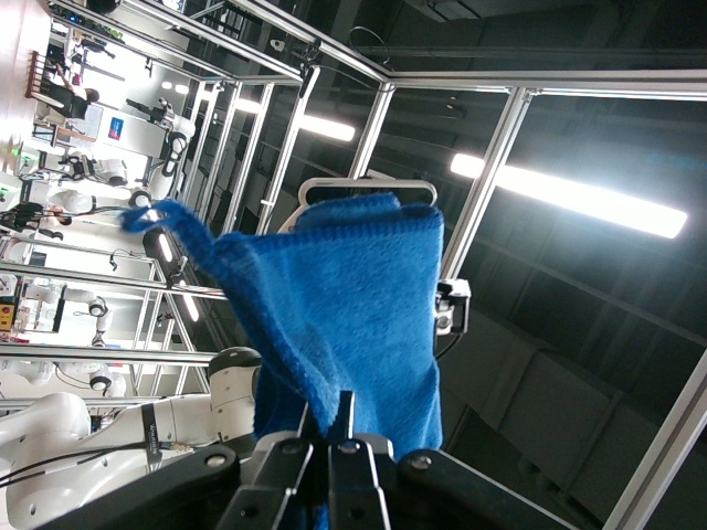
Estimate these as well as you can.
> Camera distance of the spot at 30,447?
68.4 centimetres
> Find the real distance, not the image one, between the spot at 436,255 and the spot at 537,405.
231.3 centimetres
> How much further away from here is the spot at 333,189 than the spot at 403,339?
17.5 centimetres
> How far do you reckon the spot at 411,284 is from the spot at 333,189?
20.0 centimetres
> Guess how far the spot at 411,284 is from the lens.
18.9 centimetres
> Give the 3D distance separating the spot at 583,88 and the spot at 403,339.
89.8 centimetres
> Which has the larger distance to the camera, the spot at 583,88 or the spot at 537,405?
the spot at 537,405
